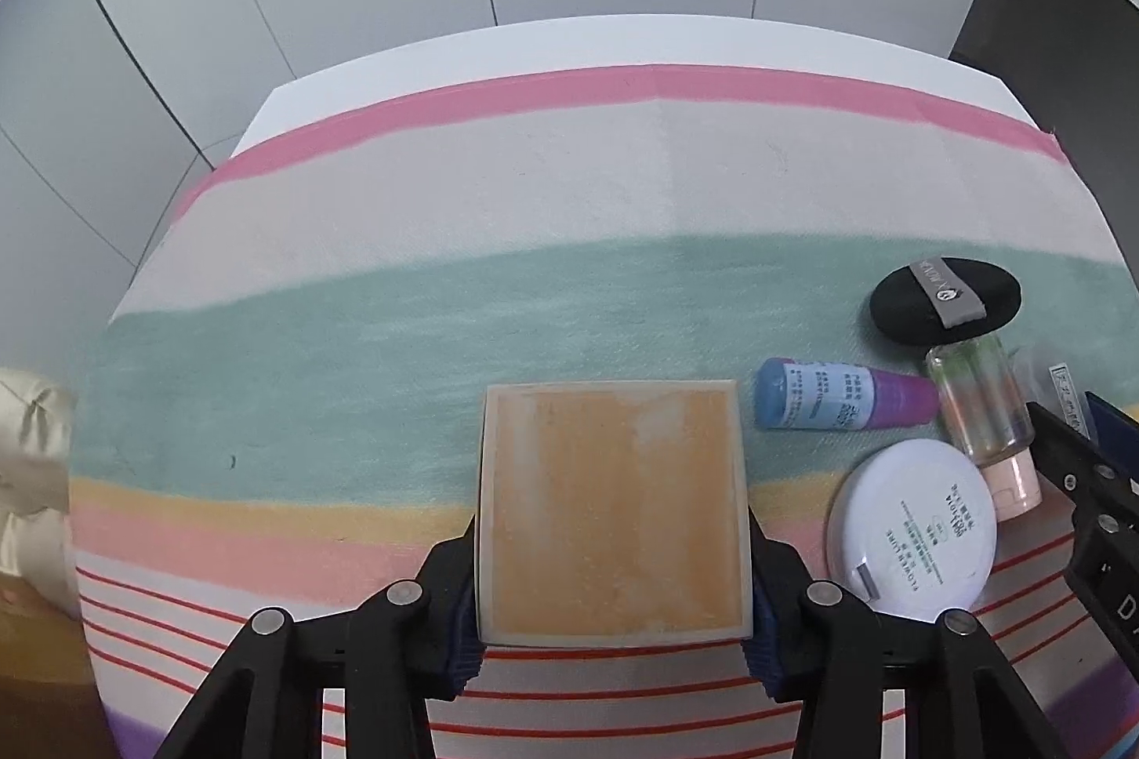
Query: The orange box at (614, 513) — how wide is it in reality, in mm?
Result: 51 millimetres.
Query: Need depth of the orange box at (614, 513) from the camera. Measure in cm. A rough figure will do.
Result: 9 centimetres.
